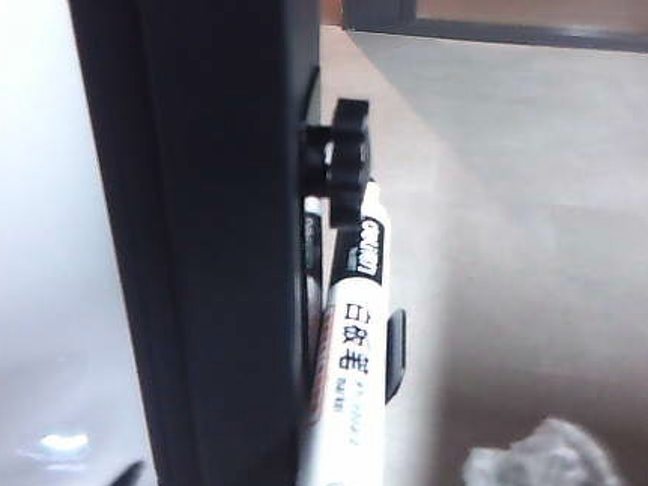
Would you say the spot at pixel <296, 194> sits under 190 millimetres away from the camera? yes
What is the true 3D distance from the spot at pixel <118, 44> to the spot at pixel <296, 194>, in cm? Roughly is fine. 4 centimetres
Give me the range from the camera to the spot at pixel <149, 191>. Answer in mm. 117 millimetres
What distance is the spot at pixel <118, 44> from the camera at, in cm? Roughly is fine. 10 centimetres
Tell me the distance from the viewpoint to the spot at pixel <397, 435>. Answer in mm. 1148 millimetres
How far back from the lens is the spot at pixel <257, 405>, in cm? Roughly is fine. 14 centimetres
